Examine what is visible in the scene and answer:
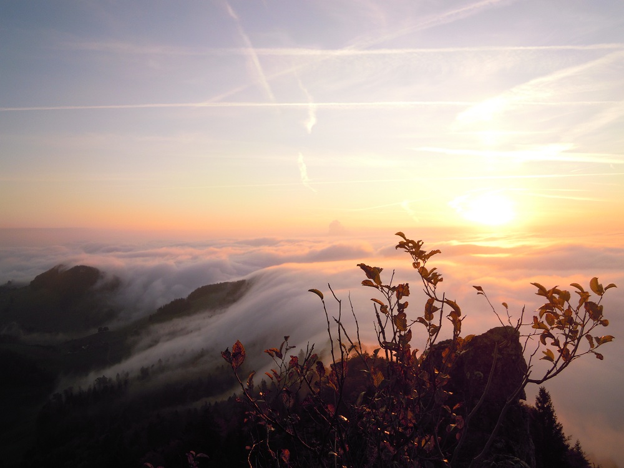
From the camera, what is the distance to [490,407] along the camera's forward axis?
40.4ft

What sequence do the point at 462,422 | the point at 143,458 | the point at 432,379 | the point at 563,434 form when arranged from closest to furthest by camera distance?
the point at 432,379 → the point at 462,422 → the point at 563,434 → the point at 143,458

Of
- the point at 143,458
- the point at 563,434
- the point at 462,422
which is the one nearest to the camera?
the point at 462,422

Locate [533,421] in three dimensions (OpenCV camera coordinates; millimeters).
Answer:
(10502, 8903, 17531)

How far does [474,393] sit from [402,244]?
10821mm

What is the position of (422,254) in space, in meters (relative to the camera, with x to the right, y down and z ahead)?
(1.26, 0.23, 4.22)

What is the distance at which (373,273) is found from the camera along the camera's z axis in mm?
3953

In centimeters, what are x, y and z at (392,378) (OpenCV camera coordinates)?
(86, 155, 396)

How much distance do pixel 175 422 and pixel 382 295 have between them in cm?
7728

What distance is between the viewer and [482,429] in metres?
12.2

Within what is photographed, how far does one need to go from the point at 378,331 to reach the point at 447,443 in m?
7.87

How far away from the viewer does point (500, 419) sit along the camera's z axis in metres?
3.52

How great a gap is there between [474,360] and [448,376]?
11195 mm

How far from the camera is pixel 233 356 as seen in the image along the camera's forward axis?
167 inches

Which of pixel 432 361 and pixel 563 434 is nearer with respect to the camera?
pixel 432 361

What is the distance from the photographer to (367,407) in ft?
15.9

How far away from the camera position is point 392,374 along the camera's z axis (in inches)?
164

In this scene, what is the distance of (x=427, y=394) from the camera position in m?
4.48

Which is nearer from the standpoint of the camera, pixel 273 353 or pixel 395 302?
pixel 395 302

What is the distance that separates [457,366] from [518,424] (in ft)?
9.78

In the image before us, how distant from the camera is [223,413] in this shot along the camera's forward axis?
54188mm

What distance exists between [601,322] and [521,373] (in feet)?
25.3
